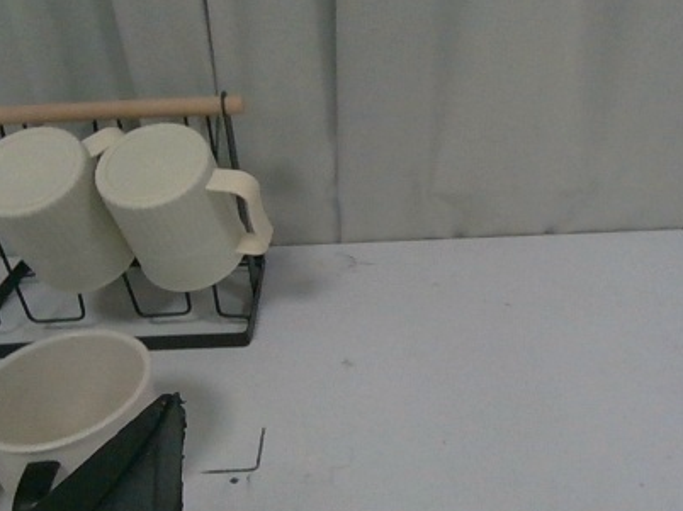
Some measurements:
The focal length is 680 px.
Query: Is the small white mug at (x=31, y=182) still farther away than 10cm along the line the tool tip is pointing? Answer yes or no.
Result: Yes
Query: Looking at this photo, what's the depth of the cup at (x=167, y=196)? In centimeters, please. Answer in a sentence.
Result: From where the picture was taken, the cup at (x=167, y=196) is about 42cm away.
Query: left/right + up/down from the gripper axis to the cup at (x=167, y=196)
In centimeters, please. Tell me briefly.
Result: Move 14cm left and 11cm down.
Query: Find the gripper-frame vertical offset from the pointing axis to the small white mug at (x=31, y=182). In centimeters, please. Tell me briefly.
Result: Move 11cm down.
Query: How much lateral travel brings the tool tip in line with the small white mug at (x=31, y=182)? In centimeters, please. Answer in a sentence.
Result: The arm's lateral step to align the jaws with the small white mug at (x=31, y=182) is 23cm left.
